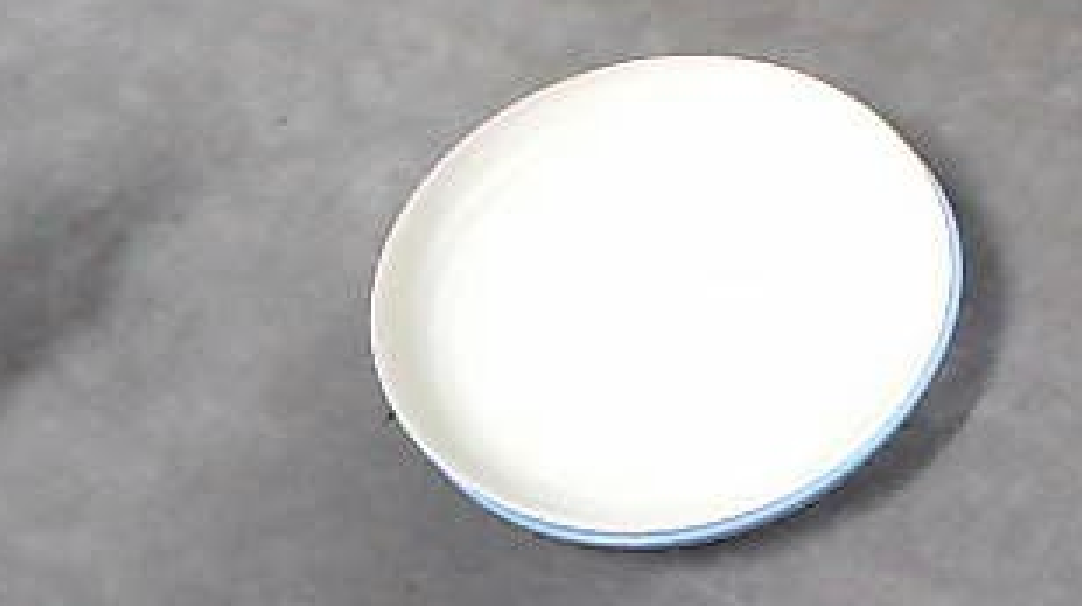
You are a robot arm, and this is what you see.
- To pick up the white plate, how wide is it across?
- About 19.5 cm
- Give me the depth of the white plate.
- About 55.9 cm
